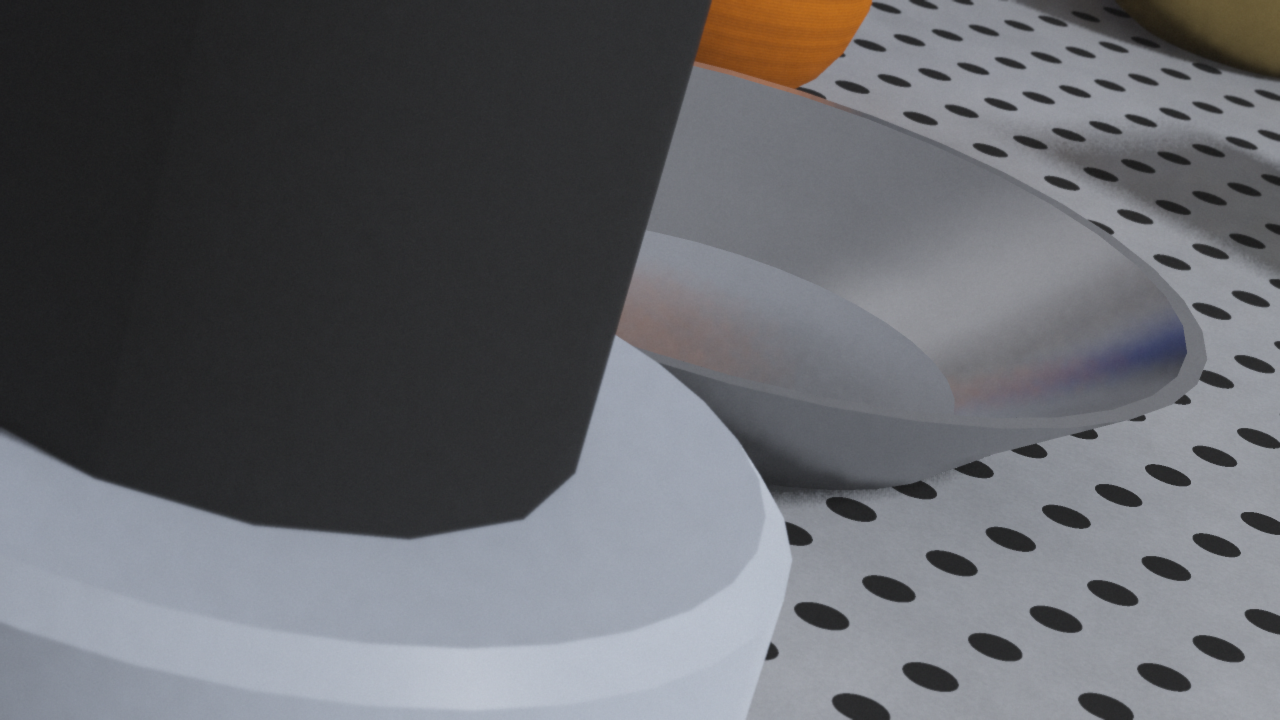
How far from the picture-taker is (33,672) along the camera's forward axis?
0.28 metres

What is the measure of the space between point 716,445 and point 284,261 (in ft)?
0.24

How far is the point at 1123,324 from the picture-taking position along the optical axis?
18.75 inches

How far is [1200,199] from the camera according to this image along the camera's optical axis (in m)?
0.63

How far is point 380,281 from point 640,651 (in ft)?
0.14

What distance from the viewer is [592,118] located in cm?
29.5

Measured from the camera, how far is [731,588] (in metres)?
0.31

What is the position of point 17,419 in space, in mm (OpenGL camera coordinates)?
(-59, -6, -301)

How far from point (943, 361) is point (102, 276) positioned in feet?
0.71

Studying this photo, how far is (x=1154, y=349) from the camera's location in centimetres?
46.3

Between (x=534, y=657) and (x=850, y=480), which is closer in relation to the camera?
(x=534, y=657)

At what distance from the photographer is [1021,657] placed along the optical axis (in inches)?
15.89

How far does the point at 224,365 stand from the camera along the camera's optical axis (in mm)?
292

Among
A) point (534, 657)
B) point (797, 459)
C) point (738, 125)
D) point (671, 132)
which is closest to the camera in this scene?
point (534, 657)

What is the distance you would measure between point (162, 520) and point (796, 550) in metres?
0.14

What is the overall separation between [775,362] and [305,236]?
0.19 meters

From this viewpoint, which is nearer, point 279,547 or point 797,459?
point 279,547

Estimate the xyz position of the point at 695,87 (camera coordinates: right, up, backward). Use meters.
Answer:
(0.009, 0.045, -0.524)

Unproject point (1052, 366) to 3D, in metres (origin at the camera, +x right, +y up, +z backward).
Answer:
(0.061, -0.001, -0.474)

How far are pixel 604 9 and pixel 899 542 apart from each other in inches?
6.05

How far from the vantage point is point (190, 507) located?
0.975ft

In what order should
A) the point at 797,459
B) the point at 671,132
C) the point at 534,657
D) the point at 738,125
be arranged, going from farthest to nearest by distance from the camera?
the point at 738,125, the point at 797,459, the point at 671,132, the point at 534,657
